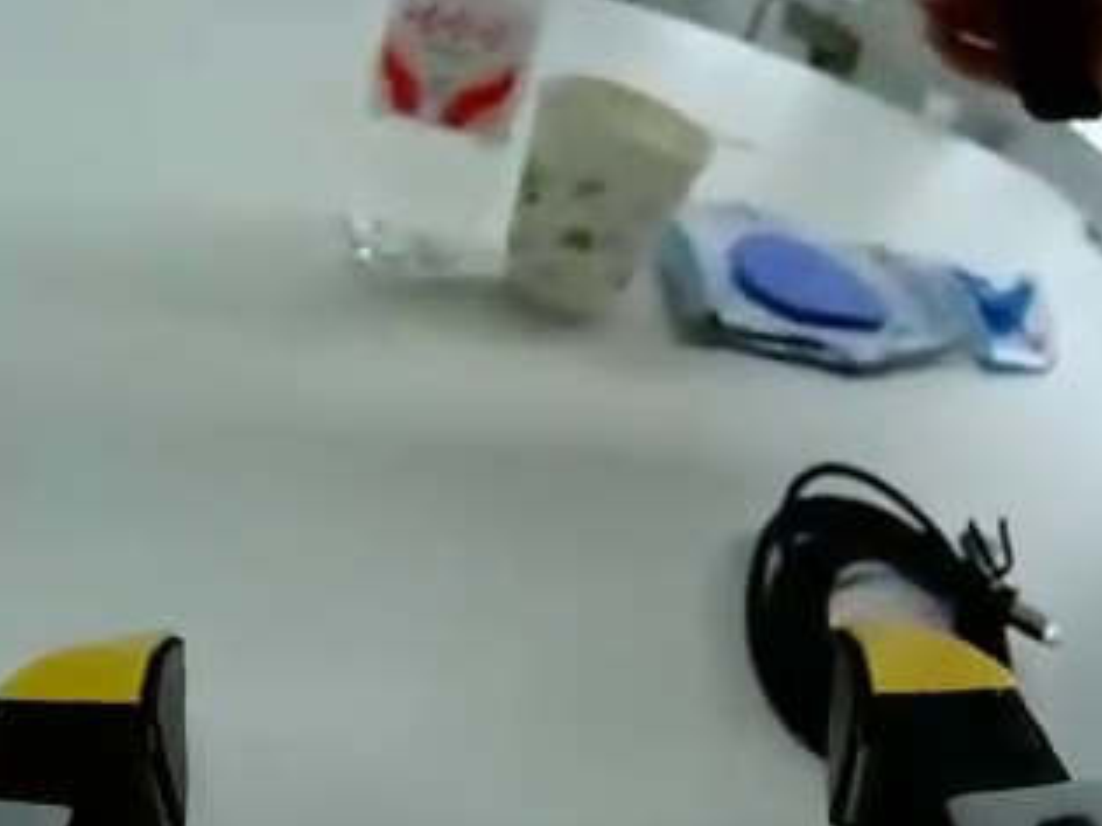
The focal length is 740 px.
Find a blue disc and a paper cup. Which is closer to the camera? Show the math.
Blue disc: pixel (778, 271), depth ≈ 36.8 cm
Paper cup: pixel (613, 162), depth ≈ 24.8 cm
Comparison: 24.8 < 36.8
Answer: paper cup
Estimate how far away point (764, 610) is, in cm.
19.0
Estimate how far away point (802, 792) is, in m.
0.150
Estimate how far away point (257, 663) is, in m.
0.146
